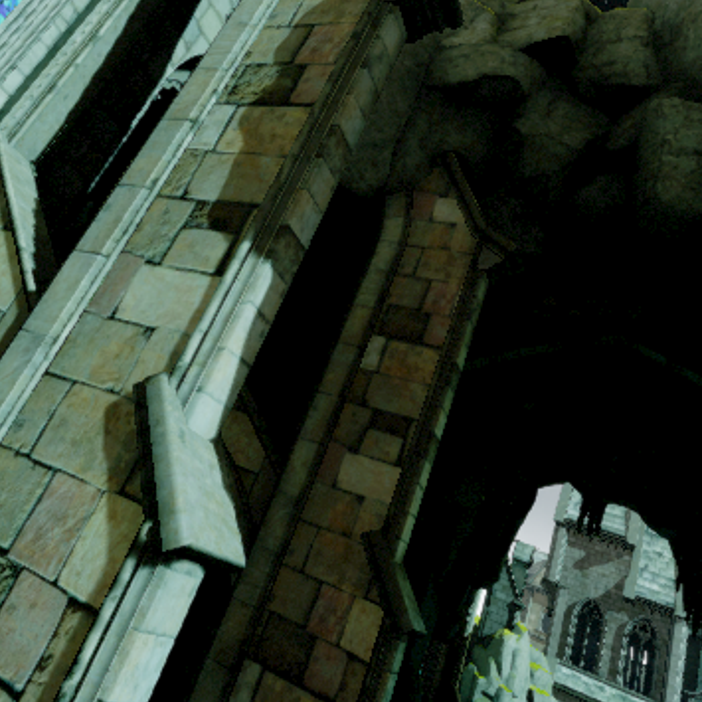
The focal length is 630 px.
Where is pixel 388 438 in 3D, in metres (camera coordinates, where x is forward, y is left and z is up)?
(10.80, -0.60, -1.34)

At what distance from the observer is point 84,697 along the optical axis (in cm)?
449

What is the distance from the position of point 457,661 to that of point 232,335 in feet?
99.4

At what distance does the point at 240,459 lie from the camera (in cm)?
1162

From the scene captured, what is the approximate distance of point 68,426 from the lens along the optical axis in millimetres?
5457

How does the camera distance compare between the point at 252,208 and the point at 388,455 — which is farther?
the point at 388,455

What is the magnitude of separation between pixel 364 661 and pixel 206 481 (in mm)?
5611

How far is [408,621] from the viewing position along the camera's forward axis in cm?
947

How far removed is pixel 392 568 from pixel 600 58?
10.9 metres

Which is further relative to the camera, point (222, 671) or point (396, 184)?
point (396, 184)

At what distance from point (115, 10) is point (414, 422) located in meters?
8.17

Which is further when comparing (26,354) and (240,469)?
(240,469)

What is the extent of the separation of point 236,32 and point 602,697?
46.9m

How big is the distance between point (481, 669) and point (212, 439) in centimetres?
4007

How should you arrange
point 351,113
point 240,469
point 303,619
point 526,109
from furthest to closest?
point 526,109, point 240,469, point 303,619, point 351,113

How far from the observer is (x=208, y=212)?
19.8 ft

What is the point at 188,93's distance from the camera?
6.96m

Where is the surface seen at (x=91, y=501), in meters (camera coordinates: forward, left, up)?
(5.04, 1.97, -1.09)

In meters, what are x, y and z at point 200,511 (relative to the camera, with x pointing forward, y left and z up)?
(4.86, 1.10, -1.12)

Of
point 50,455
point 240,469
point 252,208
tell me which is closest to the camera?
point 50,455

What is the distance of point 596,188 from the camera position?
494 inches

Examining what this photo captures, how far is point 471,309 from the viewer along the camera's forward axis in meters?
11.4

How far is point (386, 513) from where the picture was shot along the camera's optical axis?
10301 millimetres
